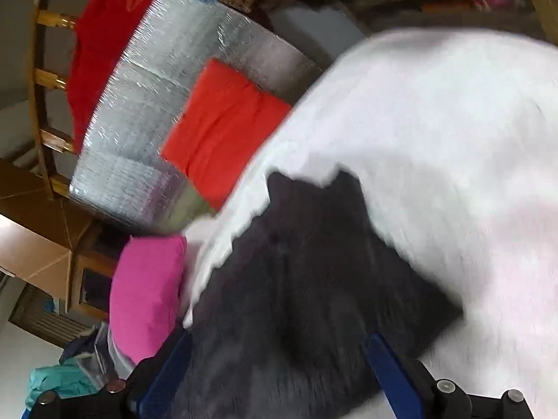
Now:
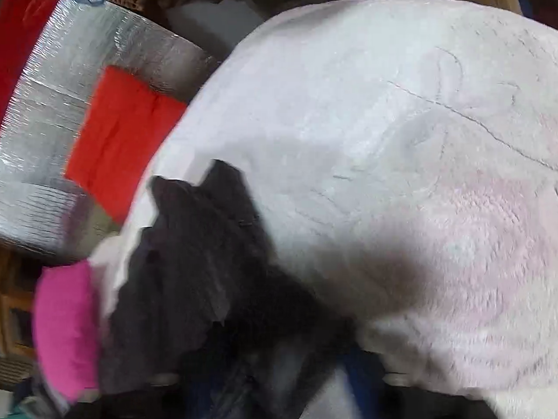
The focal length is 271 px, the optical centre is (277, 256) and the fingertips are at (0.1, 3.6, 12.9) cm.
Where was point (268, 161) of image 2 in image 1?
[386, 175]
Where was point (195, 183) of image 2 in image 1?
[318, 183]
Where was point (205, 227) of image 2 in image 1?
[332, 222]
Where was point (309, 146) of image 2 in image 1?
[424, 168]
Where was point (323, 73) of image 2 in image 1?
[434, 103]
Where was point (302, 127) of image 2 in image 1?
[417, 149]
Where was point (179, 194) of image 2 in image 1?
[301, 190]
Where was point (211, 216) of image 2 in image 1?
[337, 214]
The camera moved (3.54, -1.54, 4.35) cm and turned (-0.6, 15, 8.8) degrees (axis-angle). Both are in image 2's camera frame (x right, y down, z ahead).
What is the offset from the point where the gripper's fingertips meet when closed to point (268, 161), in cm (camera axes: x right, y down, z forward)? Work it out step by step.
Same point in image 1: (386, 175)
Lens distortion: too large to triangulate
Estimated depth ≈ 22.3 cm
Right of the camera ≈ -0.8 cm
Down from the camera ≈ -8.2 cm
From the fingertips = (right, down, depth) − fingertips = (-0.8, -8.2, 22.3) − (0.1, 3.6, 12.9) = (-0.9, -11.8, 9.4) cm
If I closed now, would that point be between the fingertips? no
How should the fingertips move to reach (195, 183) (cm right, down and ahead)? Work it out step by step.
Same point in image 1: (318, 183)
Lens distortion: too large to triangulate
Estimated depth ≈ 31.4 cm
Right of the camera ≈ -10.2 cm
Down from the camera ≈ -9.0 cm
From the fingertips = (right, down, depth) − fingertips = (-10.2, -9.0, 31.4) − (0.1, 3.6, 12.9) = (-10.3, -12.6, 18.5) cm
If I closed now, would that point be between the fingertips? no
